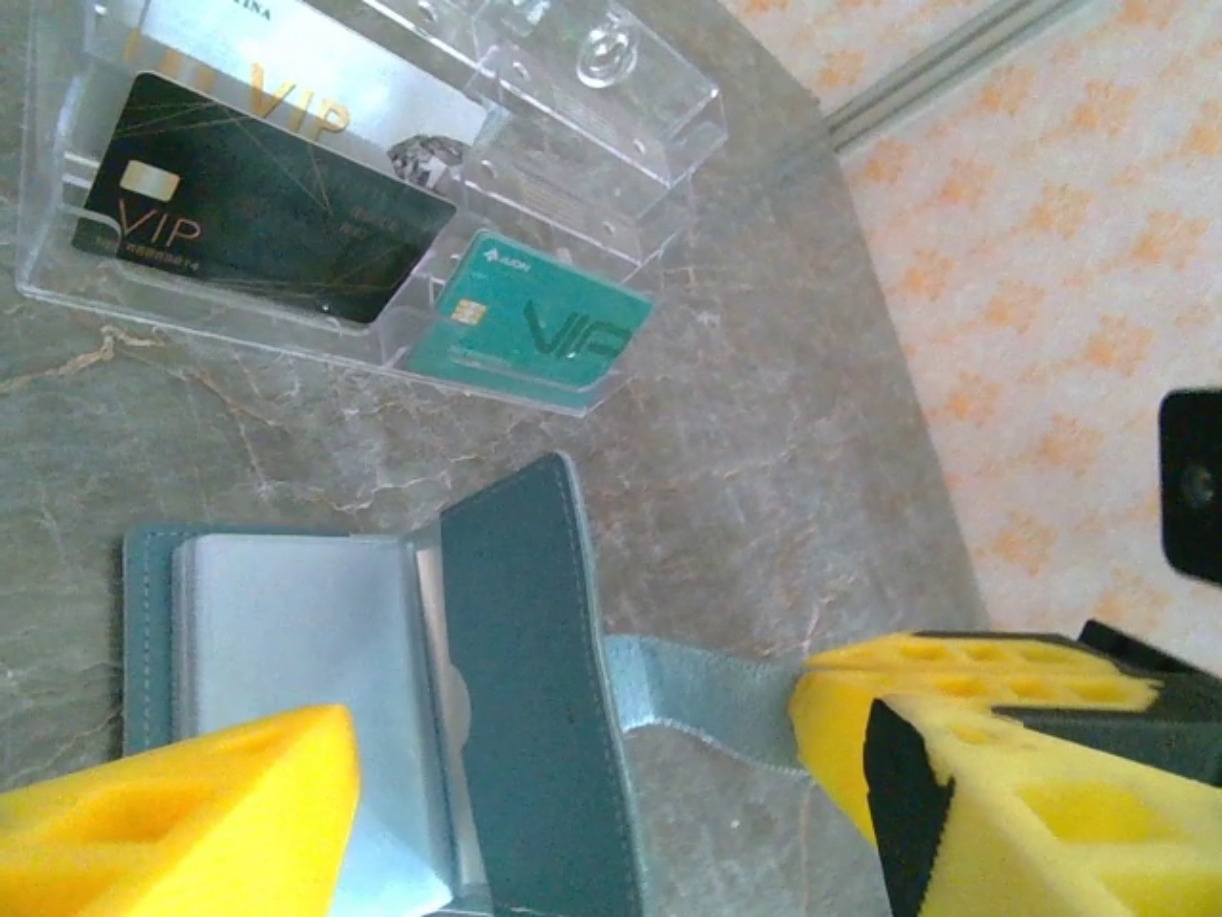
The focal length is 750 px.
- I'd like the distance from the camera to the black card at pixel (x=218, y=195).
- Around 19 centimeters.
- What's your best estimate of how long the black card at pixel (x=218, y=195) is?
- Best guess, 8 centimeters.
